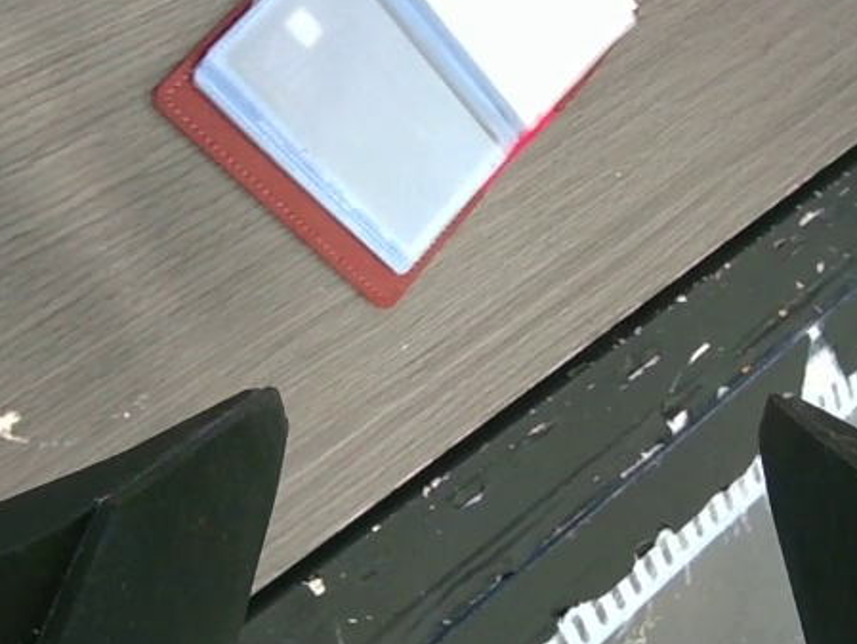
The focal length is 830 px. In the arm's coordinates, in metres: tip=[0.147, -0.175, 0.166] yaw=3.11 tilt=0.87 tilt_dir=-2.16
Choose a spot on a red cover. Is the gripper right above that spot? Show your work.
Red cover: pixel (188, 109)
Where the gripper would land: (278, 294)
Error right in the image ≈ -0.027 m
Error up in the image ≈ 0.059 m
Image right, in the arm's axes = (cos(yaw), sin(yaw)) = (cos(3.11), sin(3.11)) = (-1.000, 0.032)
Image up, in the arm's axes = (-sin(yaw), cos(yaw)) = (-0.032, -1.000)
Move = error right × image right + error up × image up = -0.027 × (-1.000, 0.032) + 0.059 × (-0.032, -1.000) = (0.025, -0.060) m
Goal = tip + move = (0.147, -0.175) + (0.025, -0.060) = (0.172, -0.235) m
Length of the move = √(0.025² + (-0.060)²) = 0.065 m
Lined up (within 0.02 m)? 0.065 ≥ 0.02, so no
